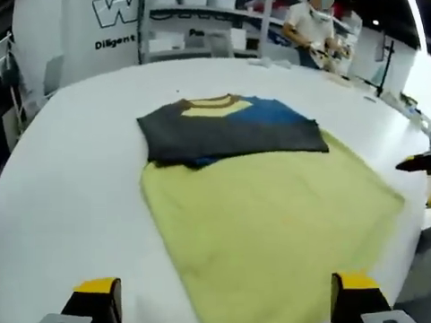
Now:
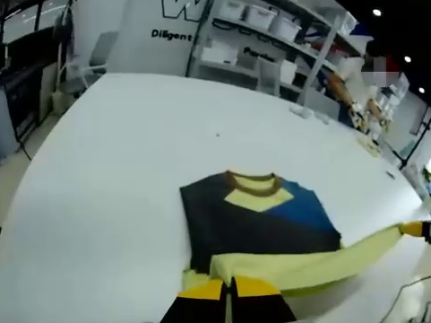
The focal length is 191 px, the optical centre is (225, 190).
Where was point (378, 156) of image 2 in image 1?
[351, 87]
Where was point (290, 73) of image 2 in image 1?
[241, 38]
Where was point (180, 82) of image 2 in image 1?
[132, 69]
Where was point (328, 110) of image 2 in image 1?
[288, 58]
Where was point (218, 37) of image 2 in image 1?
[159, 28]
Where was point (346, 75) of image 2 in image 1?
[295, 21]
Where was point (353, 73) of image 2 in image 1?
[302, 16]
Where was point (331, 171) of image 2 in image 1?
[307, 98]
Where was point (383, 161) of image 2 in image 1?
[357, 90]
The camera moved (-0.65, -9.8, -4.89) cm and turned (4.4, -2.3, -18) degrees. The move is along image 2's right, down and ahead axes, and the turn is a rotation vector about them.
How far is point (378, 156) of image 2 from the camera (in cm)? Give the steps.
Same point in image 1: (351, 87)
Lens distortion: too large to triangulate
Depth: about 114.9 cm
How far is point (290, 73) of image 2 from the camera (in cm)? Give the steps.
Same point in image 1: (241, 38)
Lens distortion: too large to triangulate
Depth: about 204.0 cm
